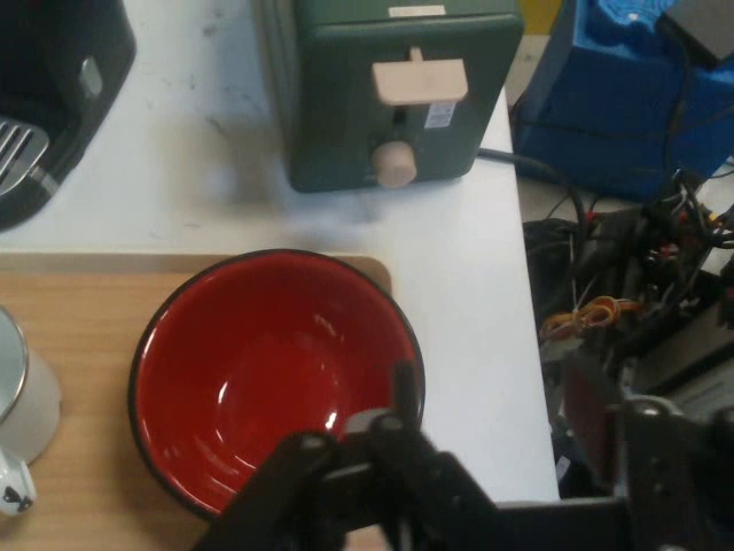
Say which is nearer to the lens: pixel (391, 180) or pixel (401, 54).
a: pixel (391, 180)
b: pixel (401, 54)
b: pixel (401, 54)
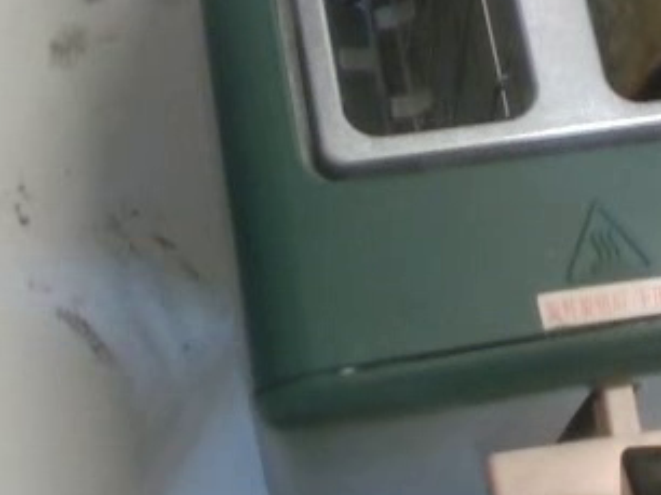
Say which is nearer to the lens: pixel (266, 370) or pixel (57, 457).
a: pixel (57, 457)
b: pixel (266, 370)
b: pixel (266, 370)
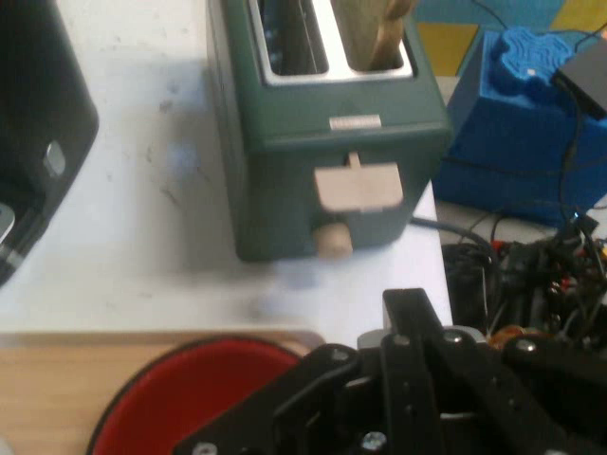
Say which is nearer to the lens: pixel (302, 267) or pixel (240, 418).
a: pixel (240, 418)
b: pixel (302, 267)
a: pixel (240, 418)
